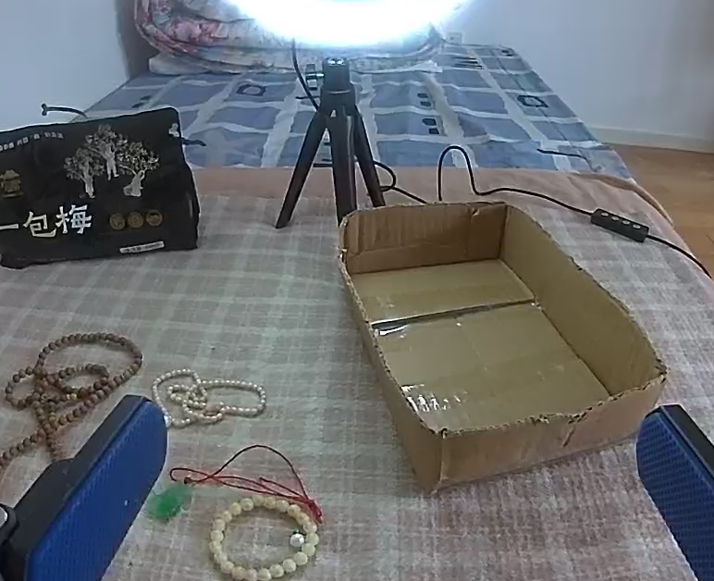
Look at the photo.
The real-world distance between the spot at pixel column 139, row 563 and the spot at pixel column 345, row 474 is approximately 0.139m.
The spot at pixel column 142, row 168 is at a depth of 0.513m.
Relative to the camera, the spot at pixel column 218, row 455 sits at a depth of 0.353m.
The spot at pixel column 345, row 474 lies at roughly 0.343m from the camera.
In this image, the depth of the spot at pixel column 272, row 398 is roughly 0.398m.
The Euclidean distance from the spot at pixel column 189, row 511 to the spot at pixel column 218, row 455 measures 0.046m.
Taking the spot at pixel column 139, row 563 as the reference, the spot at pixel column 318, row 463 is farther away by 0.067m.
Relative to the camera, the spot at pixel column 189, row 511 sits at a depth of 0.317m.
